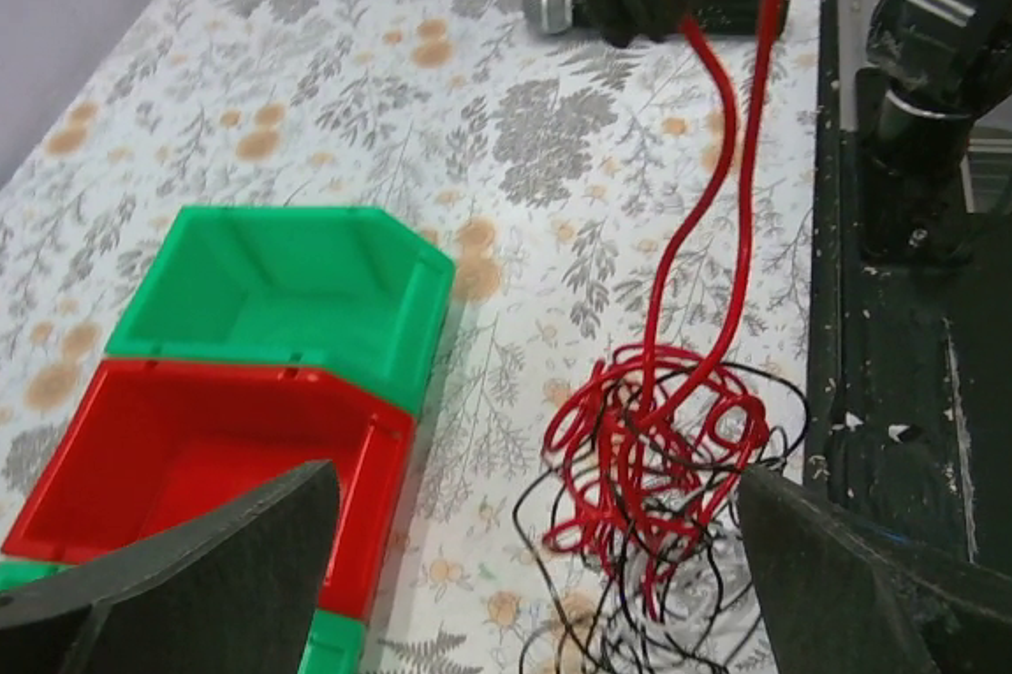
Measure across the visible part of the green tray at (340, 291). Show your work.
True size ≈ 18.6 cm
Edges: (153, 264), (443, 321)
Size in pixels = √((443 - 153)² + (321 - 264)²) = 296 px
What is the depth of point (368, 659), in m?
0.38
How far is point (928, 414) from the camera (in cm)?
41.1
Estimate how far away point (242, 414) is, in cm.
42.0
